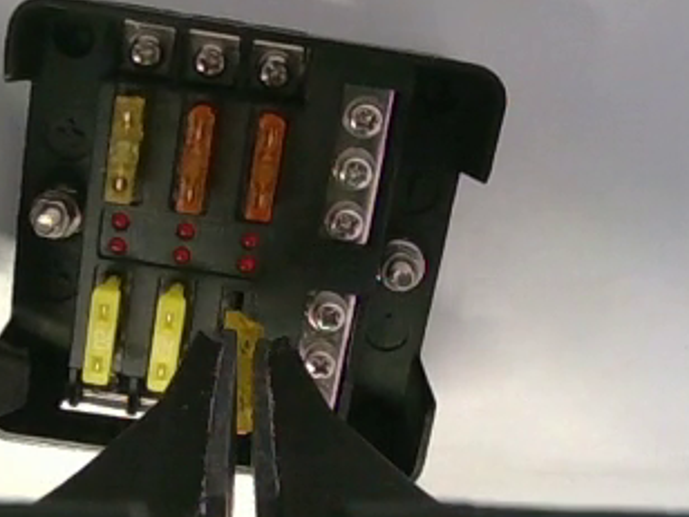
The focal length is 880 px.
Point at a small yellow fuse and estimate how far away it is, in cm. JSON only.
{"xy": [128, 117], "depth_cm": 15.4}
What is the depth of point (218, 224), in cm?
16.1
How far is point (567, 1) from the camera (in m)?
0.176
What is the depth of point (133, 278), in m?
0.164
